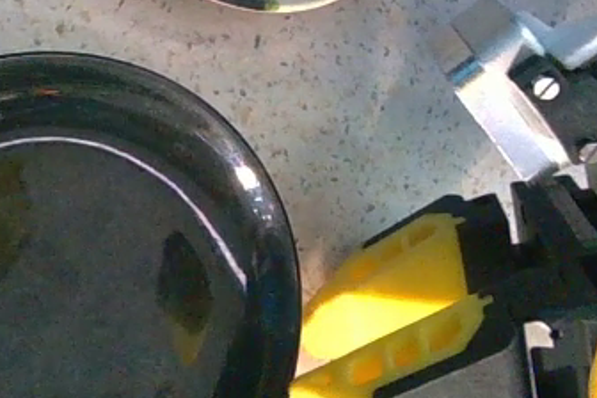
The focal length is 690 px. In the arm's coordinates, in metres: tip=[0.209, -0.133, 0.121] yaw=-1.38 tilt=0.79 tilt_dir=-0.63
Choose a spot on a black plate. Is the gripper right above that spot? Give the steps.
Black plate: at (54, 206)
Spot straight below the gripper: (22, 250)
Error right in the image ~ 0.008 m
Error up in the image ~ 0.012 m
Image right, in the arm's axes = (cos(yaw), sin(yaw)) = (cos(-1.38), sin(-1.38)) = (0.190, -0.982)
Image up, in the arm's axes = (-sin(yaw), cos(yaw)) = (0.982, 0.190)
Move = error right * image right + error up * image up = 0.008 * (0.190, -0.982) + 0.012 * (0.982, 0.190) = (0.013, -0.006) m
New position = tip + move = (0.209, -0.133) + (0.013, -0.006) = (0.222, -0.139) m
Length of the move = sqrt(0.013**2 + (-0.006)**2) = 0.014 m
Lined up (within 0.02 m)? 0.014 < 0.02, so yes
